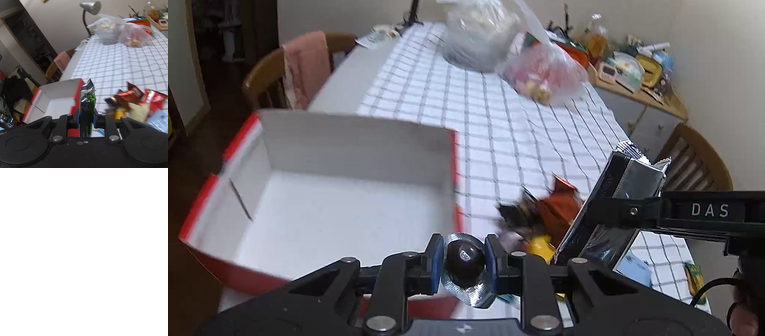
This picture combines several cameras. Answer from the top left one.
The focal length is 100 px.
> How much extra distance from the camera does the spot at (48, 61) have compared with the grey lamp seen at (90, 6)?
Looks like 2.838 m.
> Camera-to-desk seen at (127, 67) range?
Depth: 0.433 m.
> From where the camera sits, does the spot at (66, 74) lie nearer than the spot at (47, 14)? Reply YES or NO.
YES
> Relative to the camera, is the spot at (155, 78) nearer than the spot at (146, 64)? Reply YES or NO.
YES
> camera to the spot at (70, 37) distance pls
Depth: 1.105 m.
